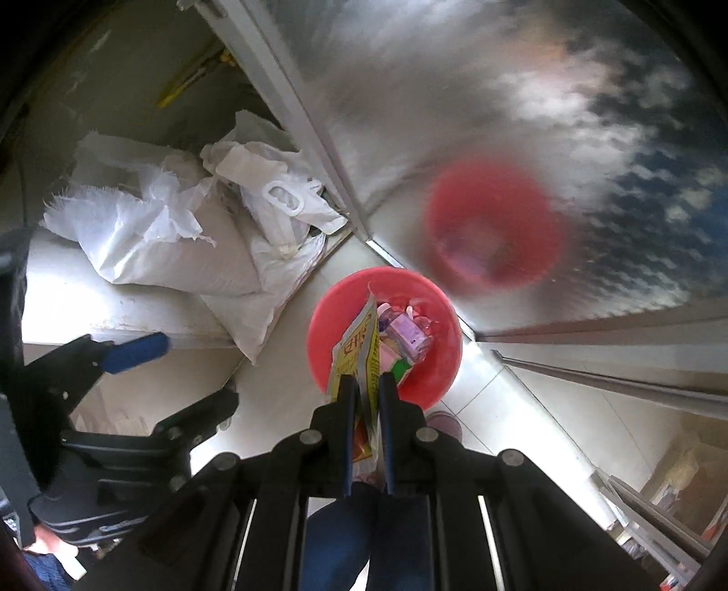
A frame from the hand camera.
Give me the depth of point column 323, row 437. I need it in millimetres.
about 82mm
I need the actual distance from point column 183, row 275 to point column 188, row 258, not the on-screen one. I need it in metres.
about 0.037m
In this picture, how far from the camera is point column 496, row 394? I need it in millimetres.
about 552mm
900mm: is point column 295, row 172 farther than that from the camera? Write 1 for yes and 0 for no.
0
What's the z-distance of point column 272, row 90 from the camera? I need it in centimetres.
about 17.3cm
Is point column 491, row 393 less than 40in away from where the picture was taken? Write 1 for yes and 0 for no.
1
